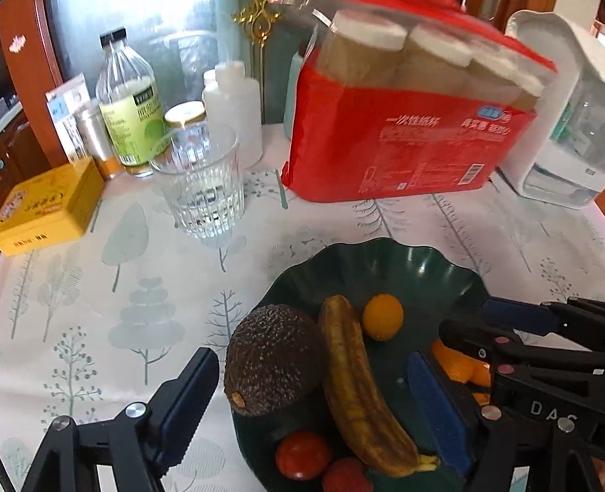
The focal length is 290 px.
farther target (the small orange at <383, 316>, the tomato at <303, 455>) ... small orange
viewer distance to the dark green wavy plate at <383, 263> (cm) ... 24
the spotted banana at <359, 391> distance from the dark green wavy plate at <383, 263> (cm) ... 12
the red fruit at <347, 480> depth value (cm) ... 13
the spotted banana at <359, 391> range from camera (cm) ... 16
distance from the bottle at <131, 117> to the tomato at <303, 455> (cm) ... 35
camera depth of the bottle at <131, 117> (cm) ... 26
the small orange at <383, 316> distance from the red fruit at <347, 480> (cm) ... 12
